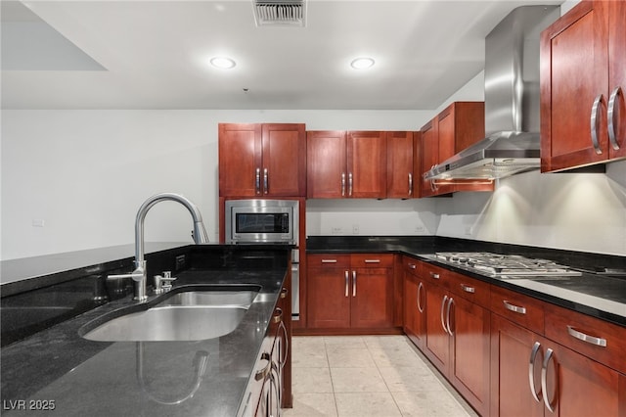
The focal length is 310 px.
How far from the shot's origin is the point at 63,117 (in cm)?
398

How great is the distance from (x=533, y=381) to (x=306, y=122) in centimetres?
335

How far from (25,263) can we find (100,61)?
232 cm

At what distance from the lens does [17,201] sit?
12.9ft

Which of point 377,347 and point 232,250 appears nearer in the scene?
point 232,250

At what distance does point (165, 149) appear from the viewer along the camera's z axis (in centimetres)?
399

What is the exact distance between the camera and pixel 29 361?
2.32ft

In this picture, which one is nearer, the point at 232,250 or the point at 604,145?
the point at 604,145

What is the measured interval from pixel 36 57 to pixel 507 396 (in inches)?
174

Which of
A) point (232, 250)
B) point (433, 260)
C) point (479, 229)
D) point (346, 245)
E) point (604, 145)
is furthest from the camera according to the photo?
point (346, 245)

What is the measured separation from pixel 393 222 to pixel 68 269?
3.45 m

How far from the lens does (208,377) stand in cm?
63

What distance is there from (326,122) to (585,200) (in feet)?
9.13

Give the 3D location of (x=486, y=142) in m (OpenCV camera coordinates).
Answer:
(1.15, -0.44, 2.08)

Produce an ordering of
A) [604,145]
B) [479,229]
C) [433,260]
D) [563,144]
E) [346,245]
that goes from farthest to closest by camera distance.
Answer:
[346,245] > [479,229] > [433,260] > [563,144] > [604,145]

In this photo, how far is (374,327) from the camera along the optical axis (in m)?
3.34

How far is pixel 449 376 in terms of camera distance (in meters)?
2.27

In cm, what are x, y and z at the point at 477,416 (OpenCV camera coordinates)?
(103, 130, 196)

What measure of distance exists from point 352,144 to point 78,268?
295 cm

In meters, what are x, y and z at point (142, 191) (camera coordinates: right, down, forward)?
(-2.16, -0.22, 3.99)

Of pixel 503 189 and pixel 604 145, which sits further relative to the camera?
pixel 503 189

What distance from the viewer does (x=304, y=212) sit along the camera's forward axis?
11.2 feet

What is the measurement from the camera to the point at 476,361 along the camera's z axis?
75.5 inches
